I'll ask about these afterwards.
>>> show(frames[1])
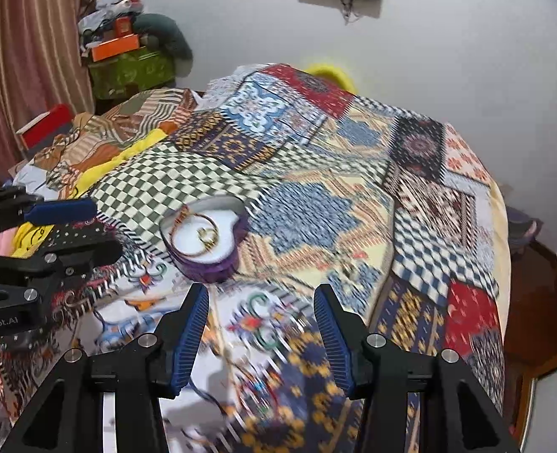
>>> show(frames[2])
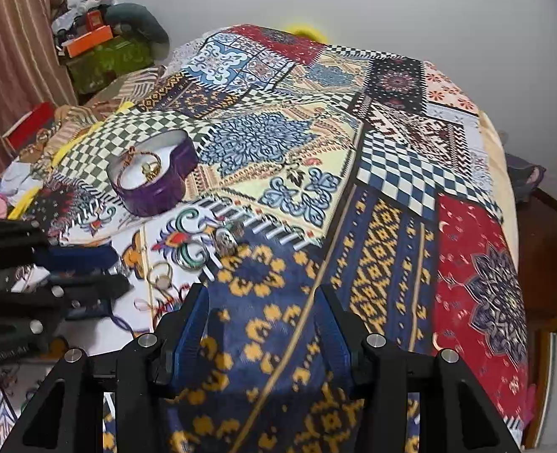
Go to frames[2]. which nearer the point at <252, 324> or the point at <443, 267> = The point at <252, 324>.
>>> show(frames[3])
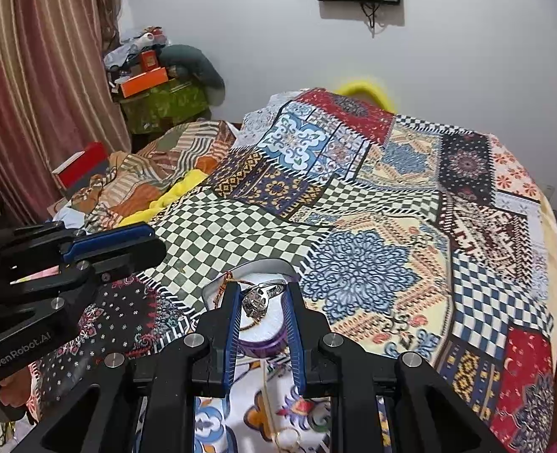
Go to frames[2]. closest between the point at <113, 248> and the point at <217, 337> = The point at <217, 337>.
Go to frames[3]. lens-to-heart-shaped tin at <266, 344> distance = 207 mm.
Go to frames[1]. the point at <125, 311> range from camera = 213 mm.
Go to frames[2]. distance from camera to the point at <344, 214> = 198 mm.
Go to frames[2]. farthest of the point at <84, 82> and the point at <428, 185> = The point at <84, 82>.
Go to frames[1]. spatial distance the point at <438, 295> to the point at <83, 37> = 2057 mm.
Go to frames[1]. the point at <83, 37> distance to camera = 969 mm.
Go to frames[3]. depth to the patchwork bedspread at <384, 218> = 344 mm.
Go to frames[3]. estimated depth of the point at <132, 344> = 231 mm.
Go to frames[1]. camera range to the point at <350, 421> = 141 mm.
